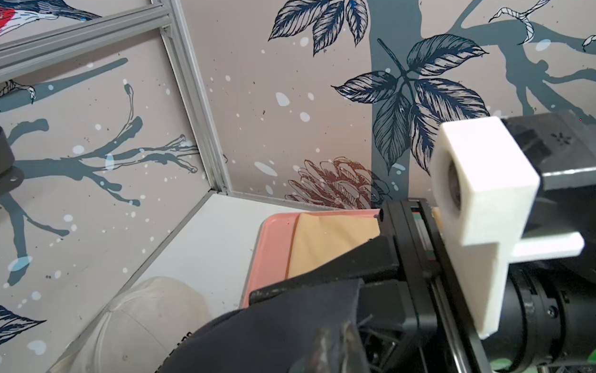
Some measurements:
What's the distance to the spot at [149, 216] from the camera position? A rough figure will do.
77cm
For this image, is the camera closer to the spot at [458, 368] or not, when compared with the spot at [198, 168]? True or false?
true
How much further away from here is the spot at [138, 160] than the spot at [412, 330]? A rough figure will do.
59cm
